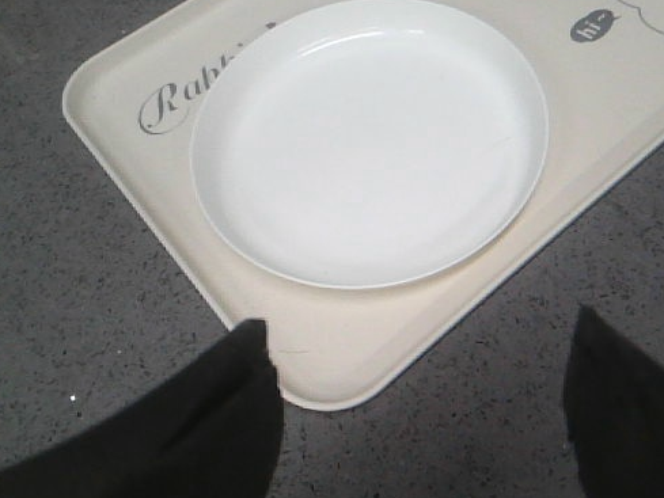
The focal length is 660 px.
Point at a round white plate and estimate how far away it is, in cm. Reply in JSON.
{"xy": [371, 140], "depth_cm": 35.8}
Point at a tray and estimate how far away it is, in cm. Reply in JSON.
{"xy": [634, 18], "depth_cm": 38.9}
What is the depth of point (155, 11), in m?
0.429
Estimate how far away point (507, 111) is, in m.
0.359
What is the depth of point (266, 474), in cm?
10.6
